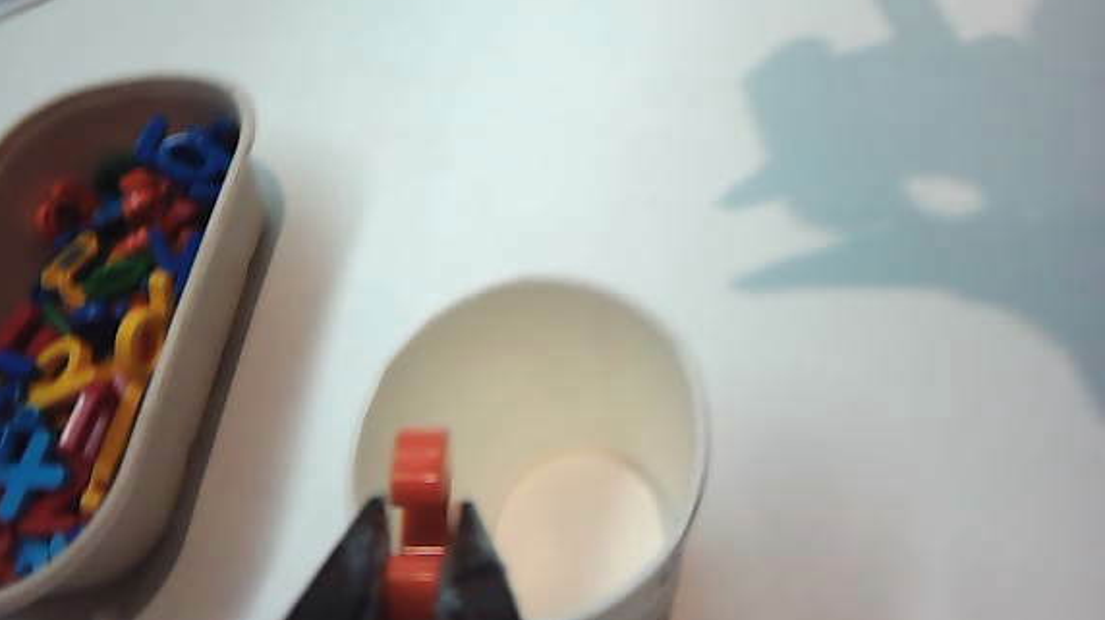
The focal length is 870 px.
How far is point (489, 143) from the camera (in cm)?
33.8
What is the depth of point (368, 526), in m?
0.089
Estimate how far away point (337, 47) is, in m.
0.393
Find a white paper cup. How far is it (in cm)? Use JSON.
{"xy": [570, 406], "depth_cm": 23.1}
